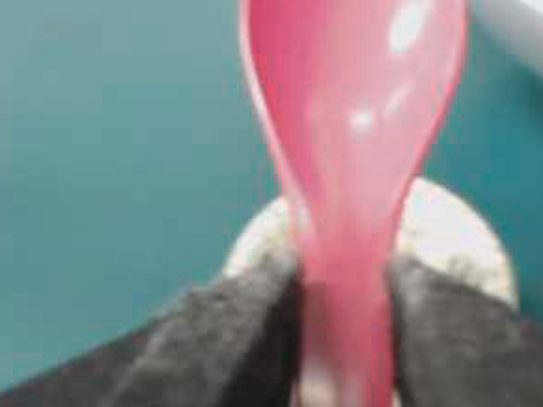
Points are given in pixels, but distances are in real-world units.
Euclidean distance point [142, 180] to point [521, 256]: 100mm
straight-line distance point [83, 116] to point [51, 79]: 18mm
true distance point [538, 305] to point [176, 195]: 97mm
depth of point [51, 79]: 347mm
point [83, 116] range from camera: 337mm
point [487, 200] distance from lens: 313mm
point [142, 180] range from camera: 321mm
